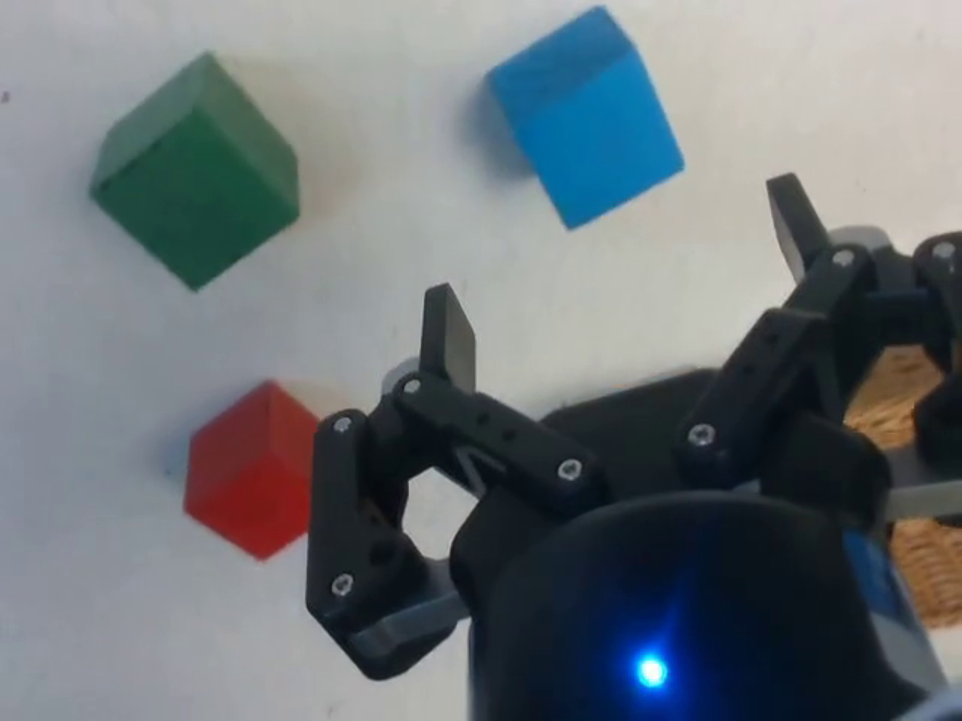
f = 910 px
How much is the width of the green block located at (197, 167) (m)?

Best guess: 0.065 m.

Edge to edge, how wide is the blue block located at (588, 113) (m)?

0.049 m wide.

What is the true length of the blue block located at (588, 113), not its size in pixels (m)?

It's 0.069 m long.

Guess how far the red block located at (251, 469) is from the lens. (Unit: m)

Around 0.383 m.

